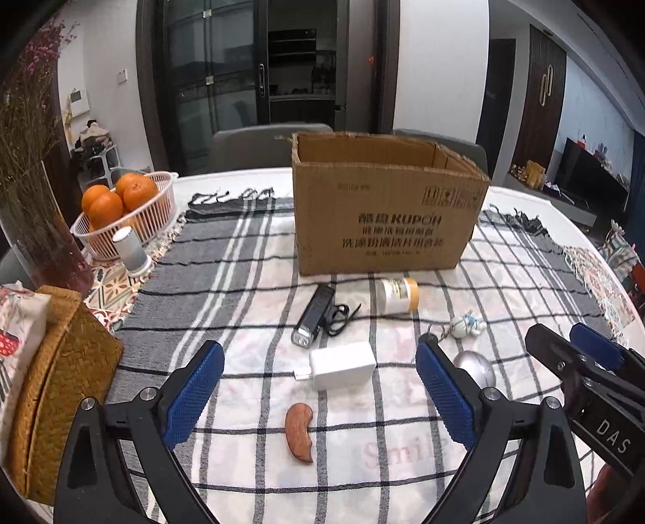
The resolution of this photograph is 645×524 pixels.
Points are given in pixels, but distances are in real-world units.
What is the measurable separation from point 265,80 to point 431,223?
1417 mm

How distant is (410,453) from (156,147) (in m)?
1.908

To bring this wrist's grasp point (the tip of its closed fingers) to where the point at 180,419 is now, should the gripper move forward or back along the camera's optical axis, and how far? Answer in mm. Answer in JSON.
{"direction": "back", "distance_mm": 67}

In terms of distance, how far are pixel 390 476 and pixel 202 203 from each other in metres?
0.556

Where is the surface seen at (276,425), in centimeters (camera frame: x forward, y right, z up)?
(18.8, -3.8, -13.4)

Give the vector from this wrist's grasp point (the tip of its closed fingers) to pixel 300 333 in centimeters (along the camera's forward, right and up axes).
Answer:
(10.3, -1.9, -2.2)

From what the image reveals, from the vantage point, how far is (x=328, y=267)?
0.311 metres

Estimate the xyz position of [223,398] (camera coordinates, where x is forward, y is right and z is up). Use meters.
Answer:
(0.203, -0.092, -0.119)

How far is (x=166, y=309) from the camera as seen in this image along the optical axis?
10.87 inches

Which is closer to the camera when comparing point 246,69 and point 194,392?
point 194,392

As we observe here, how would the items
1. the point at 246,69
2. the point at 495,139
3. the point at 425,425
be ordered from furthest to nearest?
the point at 495,139
the point at 246,69
the point at 425,425

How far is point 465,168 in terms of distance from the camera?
0.905ft

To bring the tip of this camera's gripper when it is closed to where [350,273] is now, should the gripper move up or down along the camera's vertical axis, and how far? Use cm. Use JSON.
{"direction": "up", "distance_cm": 3.5}

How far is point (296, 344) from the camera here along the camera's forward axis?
0.251 meters

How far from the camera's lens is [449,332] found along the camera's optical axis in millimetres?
252

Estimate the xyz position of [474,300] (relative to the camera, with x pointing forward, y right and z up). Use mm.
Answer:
(292, 212, -35)

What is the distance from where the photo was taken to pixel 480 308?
0.281 m

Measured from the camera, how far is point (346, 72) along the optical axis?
1175mm

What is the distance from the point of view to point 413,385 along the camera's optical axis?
0.706 feet

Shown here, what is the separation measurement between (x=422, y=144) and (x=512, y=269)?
0.263 meters

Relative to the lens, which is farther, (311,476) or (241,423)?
(241,423)

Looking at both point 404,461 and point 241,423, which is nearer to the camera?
point 404,461

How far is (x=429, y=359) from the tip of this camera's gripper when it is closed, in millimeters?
59

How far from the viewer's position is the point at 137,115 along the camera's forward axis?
1037 mm

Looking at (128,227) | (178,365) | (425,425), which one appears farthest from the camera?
(128,227)

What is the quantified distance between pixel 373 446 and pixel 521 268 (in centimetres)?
39.4

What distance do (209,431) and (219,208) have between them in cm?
40.8
